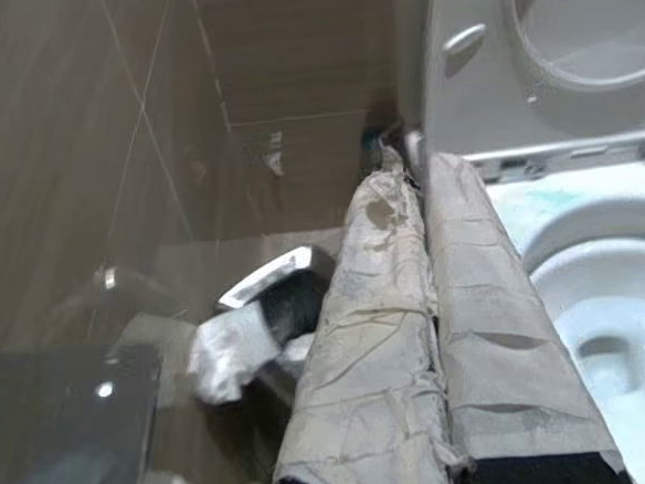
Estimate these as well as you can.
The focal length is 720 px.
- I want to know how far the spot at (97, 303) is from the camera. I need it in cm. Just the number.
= 59.6
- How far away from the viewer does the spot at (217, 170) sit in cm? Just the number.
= 111.7
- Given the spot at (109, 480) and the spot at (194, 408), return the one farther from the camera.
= spot at (194, 408)
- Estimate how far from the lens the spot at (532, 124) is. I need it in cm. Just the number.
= 78.9
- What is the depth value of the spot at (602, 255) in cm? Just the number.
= 84.3
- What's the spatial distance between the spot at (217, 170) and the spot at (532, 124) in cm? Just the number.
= 51.4
